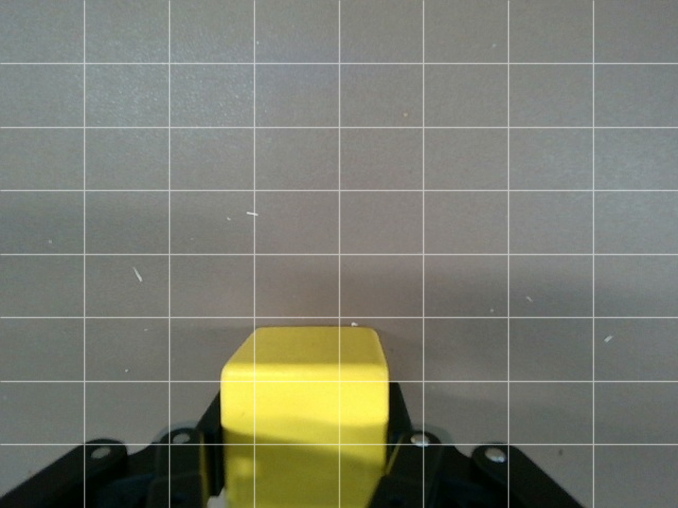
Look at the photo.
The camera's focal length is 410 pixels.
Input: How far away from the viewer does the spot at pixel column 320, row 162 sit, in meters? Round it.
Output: 0.16 m
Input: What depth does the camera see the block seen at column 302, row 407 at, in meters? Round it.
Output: 0.12 m
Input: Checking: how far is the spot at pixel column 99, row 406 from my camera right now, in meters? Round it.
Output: 0.17 m
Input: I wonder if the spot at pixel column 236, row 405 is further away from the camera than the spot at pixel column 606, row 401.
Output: No
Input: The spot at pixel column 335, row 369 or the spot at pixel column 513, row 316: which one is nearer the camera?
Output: The spot at pixel column 335, row 369
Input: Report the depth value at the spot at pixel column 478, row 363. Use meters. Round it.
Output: 0.17 m
